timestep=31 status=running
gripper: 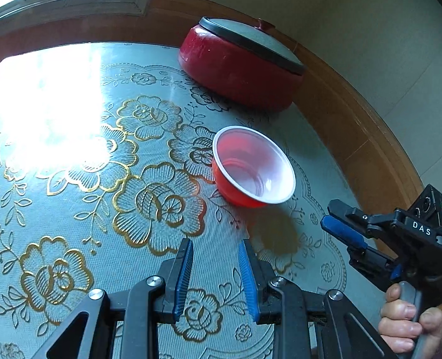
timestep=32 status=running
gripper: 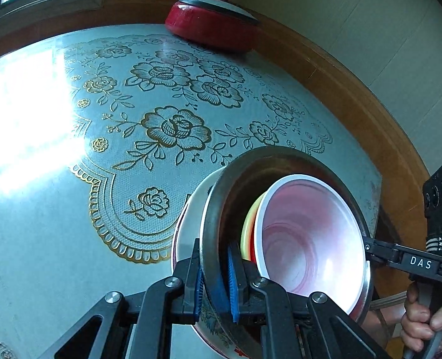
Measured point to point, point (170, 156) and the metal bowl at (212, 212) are 13.6 centimetres apart.
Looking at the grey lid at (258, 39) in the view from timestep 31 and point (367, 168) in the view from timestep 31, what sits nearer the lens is the grey lid at (258, 39) in the view from timestep 31.
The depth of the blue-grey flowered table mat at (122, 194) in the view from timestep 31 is 19.6 centimetres.
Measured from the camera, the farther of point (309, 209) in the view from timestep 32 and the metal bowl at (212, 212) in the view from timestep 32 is point (309, 209) in the view from timestep 32.
